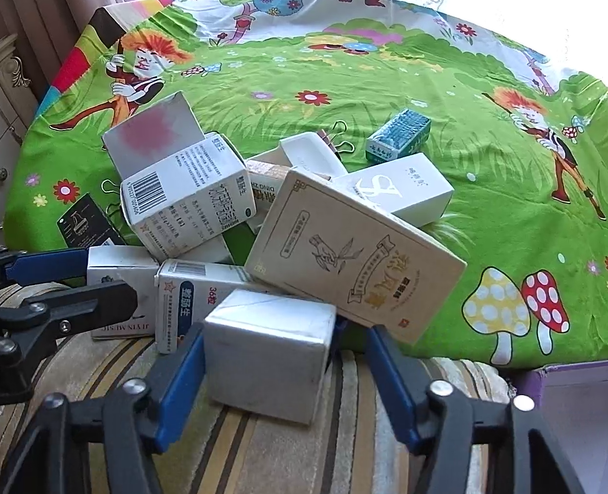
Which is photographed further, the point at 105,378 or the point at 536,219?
the point at 536,219

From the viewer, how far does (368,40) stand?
0.43 metres

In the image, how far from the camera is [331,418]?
0.11 m

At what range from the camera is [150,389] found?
0.07 m

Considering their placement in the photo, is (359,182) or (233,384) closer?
(233,384)

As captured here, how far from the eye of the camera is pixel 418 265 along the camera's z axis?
13.1 cm

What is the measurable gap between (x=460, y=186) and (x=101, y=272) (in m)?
0.28

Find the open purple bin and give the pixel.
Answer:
(601, 433)

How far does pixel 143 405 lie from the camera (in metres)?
0.06

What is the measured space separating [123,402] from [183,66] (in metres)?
0.47

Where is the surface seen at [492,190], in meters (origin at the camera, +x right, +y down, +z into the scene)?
(0.180, -0.054, 0.242)

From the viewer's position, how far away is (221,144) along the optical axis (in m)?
0.16

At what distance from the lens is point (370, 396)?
0.12m

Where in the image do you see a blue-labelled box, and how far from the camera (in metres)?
[192,297], 0.128 metres

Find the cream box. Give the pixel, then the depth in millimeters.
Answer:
(353, 258), 131 millimeters

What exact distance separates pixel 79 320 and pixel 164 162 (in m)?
0.10

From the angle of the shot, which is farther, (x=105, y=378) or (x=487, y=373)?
(x=487, y=373)

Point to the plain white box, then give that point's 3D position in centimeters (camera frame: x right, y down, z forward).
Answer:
(270, 353), at (-1.1, 3.7, 9.9)

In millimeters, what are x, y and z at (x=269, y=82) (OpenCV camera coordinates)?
(-41, -206, 333)

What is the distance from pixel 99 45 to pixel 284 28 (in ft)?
1.08

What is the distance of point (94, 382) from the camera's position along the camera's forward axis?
10.6 centimetres
